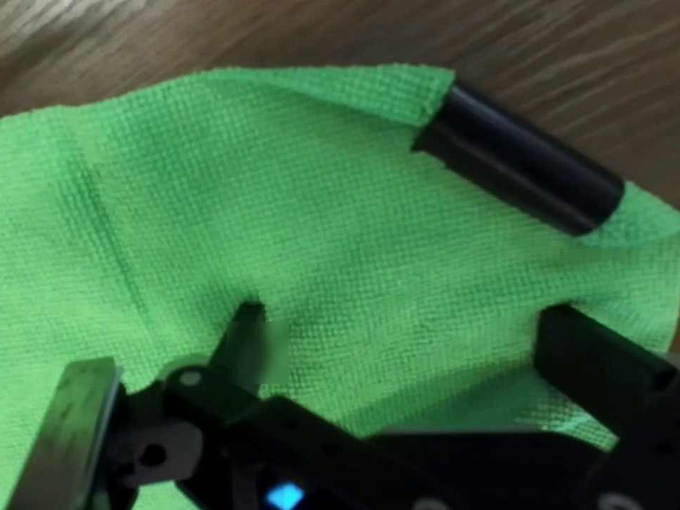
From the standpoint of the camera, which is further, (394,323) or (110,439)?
(394,323)

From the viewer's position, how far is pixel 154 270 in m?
0.143

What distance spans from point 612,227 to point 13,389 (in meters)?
0.181

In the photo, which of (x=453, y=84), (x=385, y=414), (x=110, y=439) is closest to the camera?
(x=110, y=439)

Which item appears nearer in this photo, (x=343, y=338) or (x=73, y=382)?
(x=73, y=382)

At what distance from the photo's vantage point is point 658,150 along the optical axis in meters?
0.135

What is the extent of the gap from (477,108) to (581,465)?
0.077 metres

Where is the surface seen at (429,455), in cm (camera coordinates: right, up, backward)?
(1.5, -3.5, -9.0)

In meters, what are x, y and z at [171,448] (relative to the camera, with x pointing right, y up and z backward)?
(-0.036, -0.042, -0.110)

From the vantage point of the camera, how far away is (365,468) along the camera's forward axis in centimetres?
7.7

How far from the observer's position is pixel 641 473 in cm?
7.7

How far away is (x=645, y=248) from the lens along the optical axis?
0.142 metres

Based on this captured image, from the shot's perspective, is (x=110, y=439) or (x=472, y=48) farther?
(x=472, y=48)

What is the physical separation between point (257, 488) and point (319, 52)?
0.097 m

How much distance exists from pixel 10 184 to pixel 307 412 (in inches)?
4.05

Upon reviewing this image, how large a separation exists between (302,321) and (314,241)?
0.083 feet

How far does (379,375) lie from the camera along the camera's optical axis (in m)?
0.156

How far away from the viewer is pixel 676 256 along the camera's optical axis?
0.142 meters

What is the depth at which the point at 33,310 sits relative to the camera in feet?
0.486

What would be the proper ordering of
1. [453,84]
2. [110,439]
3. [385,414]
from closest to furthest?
1. [110,439]
2. [453,84]
3. [385,414]

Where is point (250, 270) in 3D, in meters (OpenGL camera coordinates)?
(-0.025, -0.004, -0.144)

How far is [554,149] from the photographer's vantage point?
0.124 m

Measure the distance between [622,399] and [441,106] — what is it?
0.231ft
